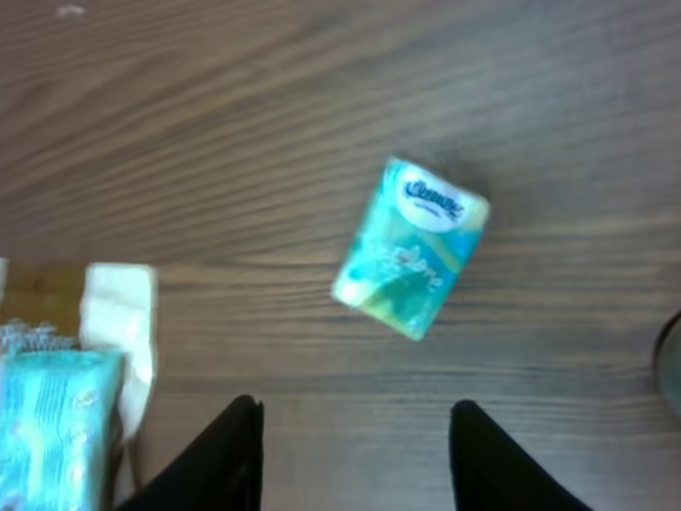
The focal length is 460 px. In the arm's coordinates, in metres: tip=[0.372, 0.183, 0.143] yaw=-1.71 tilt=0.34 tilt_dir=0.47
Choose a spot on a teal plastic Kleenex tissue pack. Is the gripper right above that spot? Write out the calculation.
Teal plastic Kleenex tissue pack: pixel (422, 226)
Spot straight below the gripper: (420, 290)
Error right in the picture ≈ 0.000 m
Error up in the picture ≈ 0.029 m
Picture right, in the arm's axes = (cos(yaw), sin(yaw)) = (cos(-1.71), sin(-1.71)) = (-0.139, -0.990)
Picture up, in the arm's axes = (-sin(yaw), cos(yaw)) = (0.990, -0.139)
Move = error right · picture right + error up · picture up = 0.000 · (-0.139, -0.990) + 0.029 · (0.990, -0.139) = (0.029, -0.004) m
New position = tip + move = (0.372, 0.183) + (0.029, -0.004) = (0.401, 0.179) m
Length of the move = √(0.029² + (-0.004)²) = 0.029 m
Lined up (within 0.02 m)? 0.029 ≥ 0.02, so no
